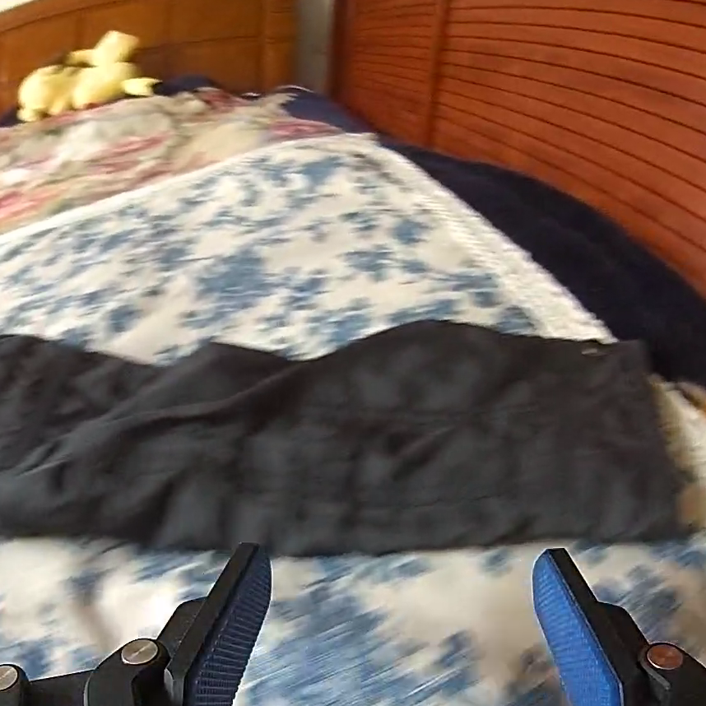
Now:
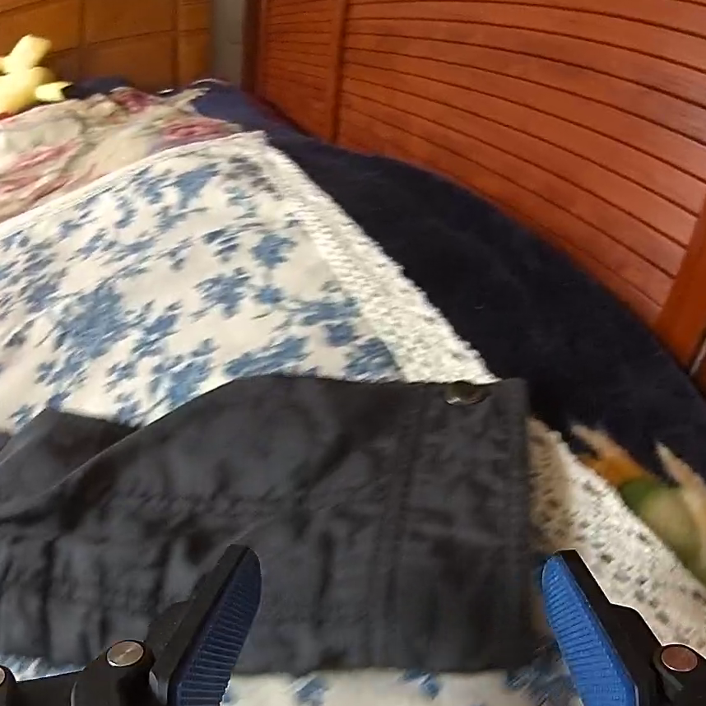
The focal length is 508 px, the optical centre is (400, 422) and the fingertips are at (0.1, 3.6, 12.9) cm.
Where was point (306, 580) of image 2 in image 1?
[496, 469]
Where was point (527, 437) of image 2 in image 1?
[647, 383]
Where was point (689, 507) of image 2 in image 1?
out of view
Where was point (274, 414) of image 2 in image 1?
[448, 349]
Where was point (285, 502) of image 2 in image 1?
[466, 414]
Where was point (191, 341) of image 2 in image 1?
[344, 298]
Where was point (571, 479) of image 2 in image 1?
[683, 417]
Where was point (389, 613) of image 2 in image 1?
[567, 493]
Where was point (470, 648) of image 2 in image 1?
[632, 517]
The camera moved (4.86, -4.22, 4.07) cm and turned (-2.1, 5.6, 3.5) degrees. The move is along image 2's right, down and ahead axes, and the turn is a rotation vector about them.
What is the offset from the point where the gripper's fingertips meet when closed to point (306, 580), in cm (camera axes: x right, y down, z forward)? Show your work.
Same point in image 1: (496, 469)
Lens distortion: small
Corrected for the turn = (496, 469) rotated by (2.1, -5.6, -3.5) degrees = (447, 445)
Shift in x = 447 − 306 = 141 px
Pixels from centre = 447 − 400 = 47 px
Depth = (focal length × move right − pixels from centre × move ahead) / shift = (508 × 4.86 − 47 × 4.07) / 141 = (2468.88 − 191.29) / 141 = 2277.59 / 141 = 16.2 cm
Right of the camera ≈ -3.1 cm
Down from the camera ≈ 5.3 cm
From the fingertips = (right, down, depth) − fingertips = (-3.1, 5.3, 16.2) − (0.1, 3.6, 12.9) = (-3.2, 1.7, 3.3) cm
Would the fingertips close on that exact spot? no
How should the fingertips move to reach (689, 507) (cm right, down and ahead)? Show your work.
Same point in image 1: out of view, so can't triangulate
Depth by eye ≈ 19.0 cm
Right of the camera ≈ 12.3 cm
Down from the camera ≈ 3.6 cm
From the fingertips = (right, down, depth) − fingertips = (12.3, 3.6, 19.0) − (0.1, 3.6, 12.9) = (12.2, 0.0, 6.1) cm
Would the fingertips close on that exact spot? no
